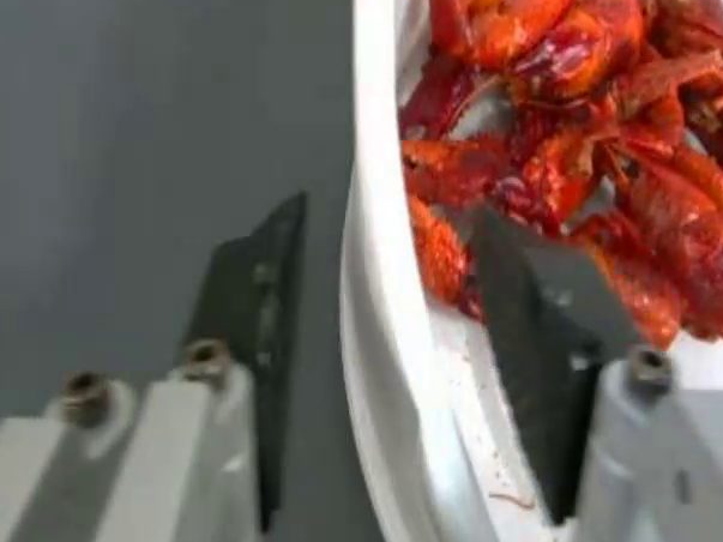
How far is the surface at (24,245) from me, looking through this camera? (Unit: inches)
6.1 inches
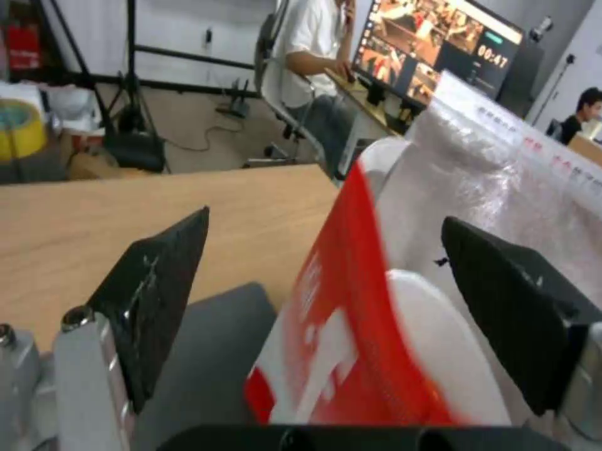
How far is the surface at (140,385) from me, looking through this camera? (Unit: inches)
3.3 inches
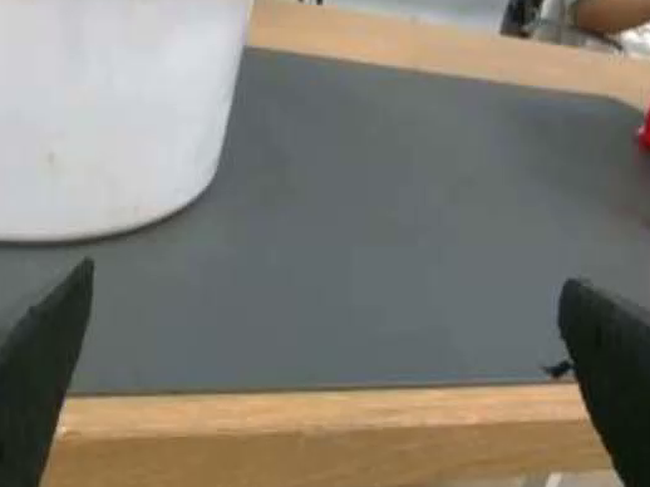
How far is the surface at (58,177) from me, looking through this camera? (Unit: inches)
9.8 inches
